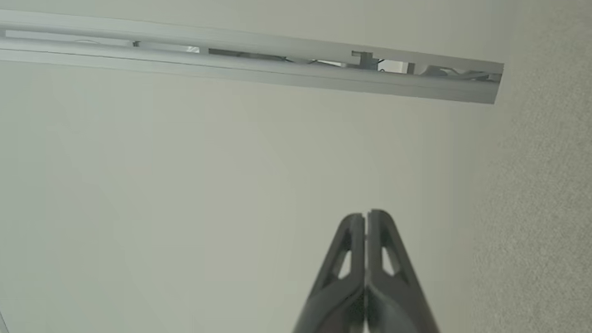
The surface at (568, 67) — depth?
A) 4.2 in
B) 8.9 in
B
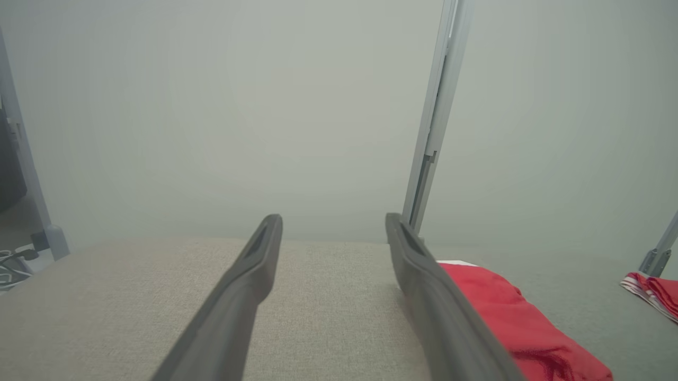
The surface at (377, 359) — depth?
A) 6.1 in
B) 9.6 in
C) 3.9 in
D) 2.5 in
B
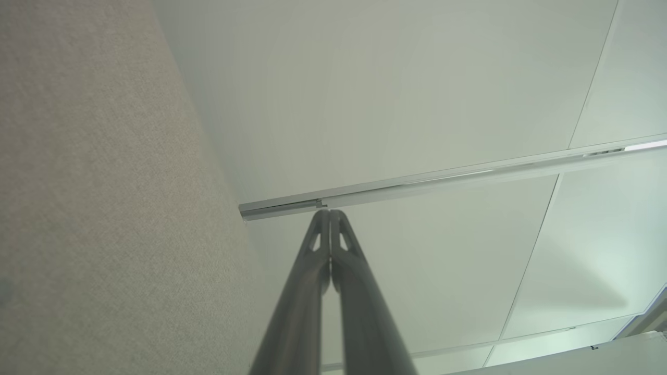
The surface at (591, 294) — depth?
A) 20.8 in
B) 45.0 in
B
